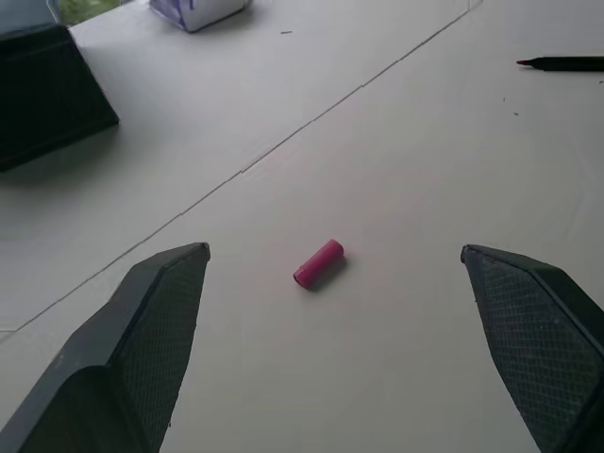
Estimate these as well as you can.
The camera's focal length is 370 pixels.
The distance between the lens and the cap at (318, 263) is 21.0 cm.
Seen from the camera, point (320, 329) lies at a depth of 19.2 cm.
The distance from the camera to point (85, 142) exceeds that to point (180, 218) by 6.2 cm.
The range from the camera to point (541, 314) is 7.0 cm.
